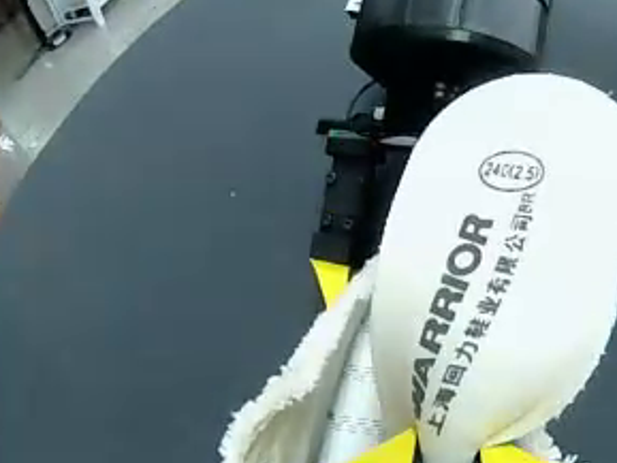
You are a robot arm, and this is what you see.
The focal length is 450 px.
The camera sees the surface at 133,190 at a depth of 32.5 cm.
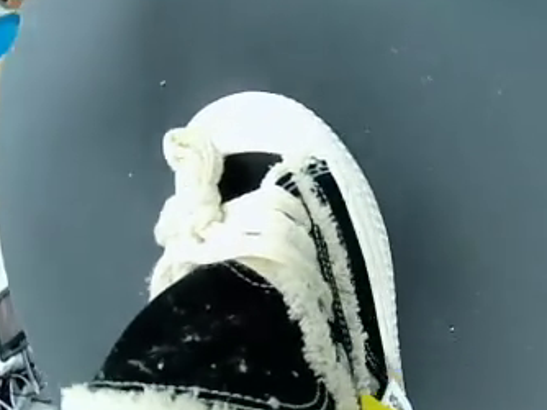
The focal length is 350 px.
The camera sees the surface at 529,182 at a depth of 17.2 cm.
